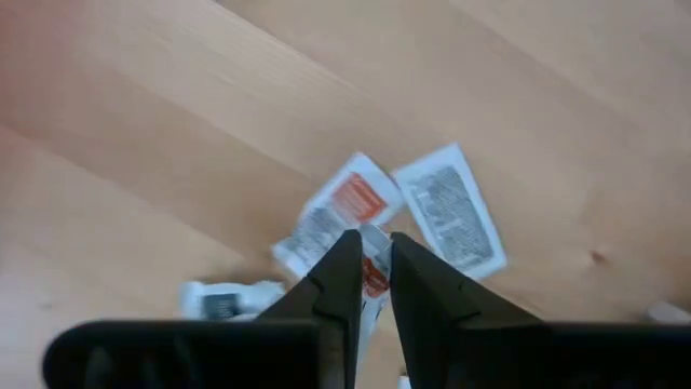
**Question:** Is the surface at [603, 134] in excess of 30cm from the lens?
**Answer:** no

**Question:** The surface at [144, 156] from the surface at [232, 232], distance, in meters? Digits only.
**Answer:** 0.052

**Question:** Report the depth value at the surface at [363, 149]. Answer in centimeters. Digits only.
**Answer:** 15.6

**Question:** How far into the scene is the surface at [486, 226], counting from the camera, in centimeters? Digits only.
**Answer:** 16.1

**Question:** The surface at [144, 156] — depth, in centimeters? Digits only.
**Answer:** 15.8

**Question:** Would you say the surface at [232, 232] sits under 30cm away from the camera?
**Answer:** yes

